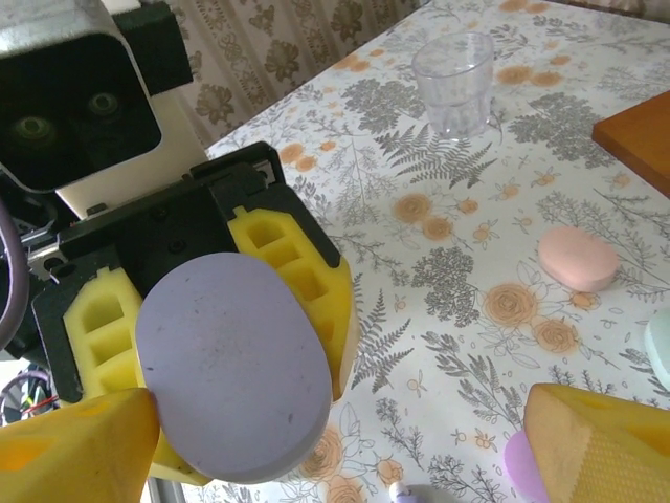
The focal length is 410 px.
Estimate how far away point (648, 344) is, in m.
0.273
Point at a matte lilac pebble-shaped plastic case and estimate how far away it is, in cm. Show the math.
Position in the image: (235, 368)
Endpoints: (194, 258), (276, 477)
Size in pixels = sqrt((276 - 194)^2 + (477 - 258)^2) = 234 px
True size ≈ 5.8 cm
Depth = focal length * true size / size in pixels = 410 * 5.8 / 234 = 10.2 cm
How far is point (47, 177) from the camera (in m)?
0.111
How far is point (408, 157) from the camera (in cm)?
48.6
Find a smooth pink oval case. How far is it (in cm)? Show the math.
Position in the image: (578, 259)
Endpoints: (564, 284), (589, 234)
Size in pixels = sqrt((589 - 564)^2 + (284 - 234)^2) = 56 px
True size ≈ 4.5 cm
Depth = focal length * true size / size in pixels = 410 * 4.5 / 56 = 32.9 cm
